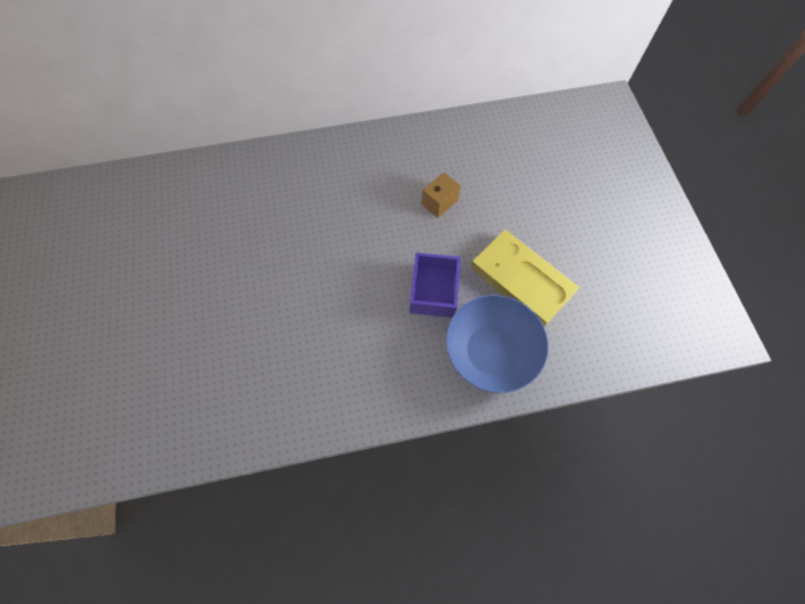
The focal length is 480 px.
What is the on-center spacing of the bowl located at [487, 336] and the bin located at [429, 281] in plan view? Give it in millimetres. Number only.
193
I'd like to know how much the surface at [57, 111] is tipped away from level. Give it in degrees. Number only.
90
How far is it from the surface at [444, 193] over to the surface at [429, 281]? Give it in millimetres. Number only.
219
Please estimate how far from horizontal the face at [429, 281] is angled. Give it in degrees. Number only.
0
